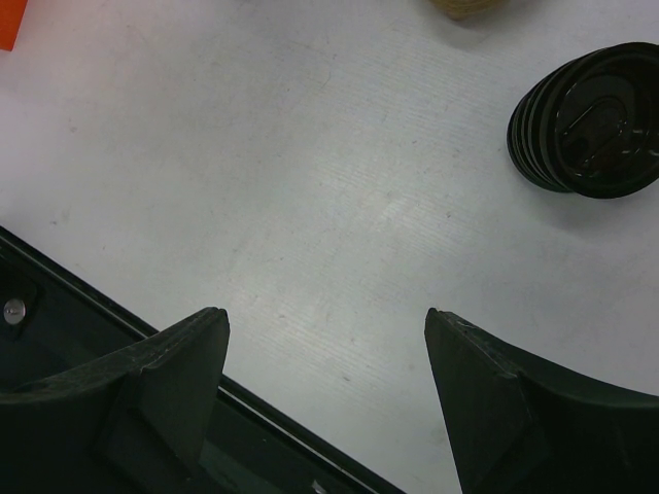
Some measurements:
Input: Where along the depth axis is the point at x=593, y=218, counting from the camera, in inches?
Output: About 12.4 in.
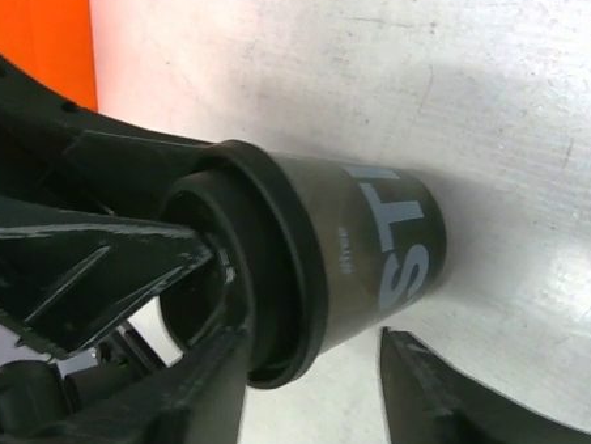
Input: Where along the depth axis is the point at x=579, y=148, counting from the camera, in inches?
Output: About 7.0 in.
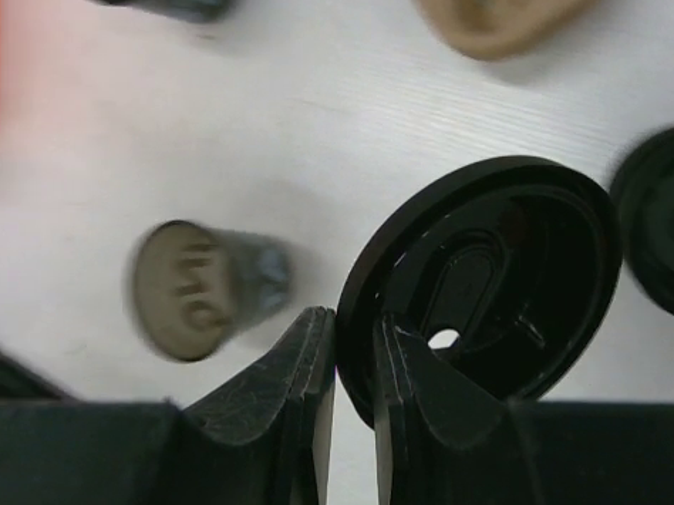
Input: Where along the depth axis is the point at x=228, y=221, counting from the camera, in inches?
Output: About 17.6 in.
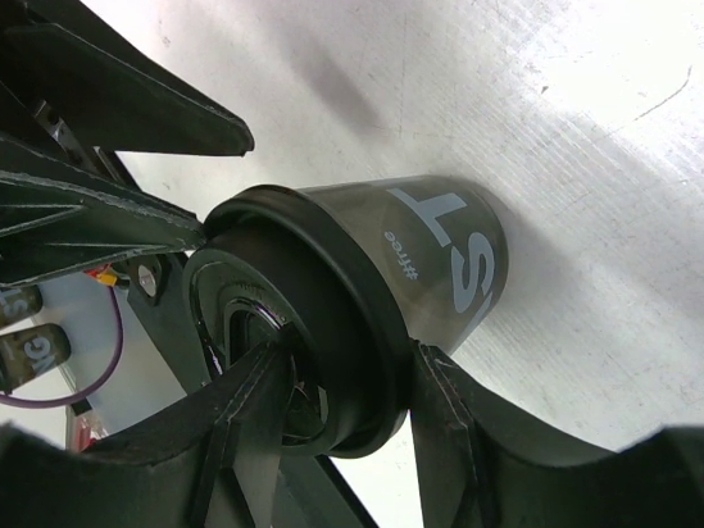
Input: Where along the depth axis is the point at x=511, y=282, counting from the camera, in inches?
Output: About 8.2 in.
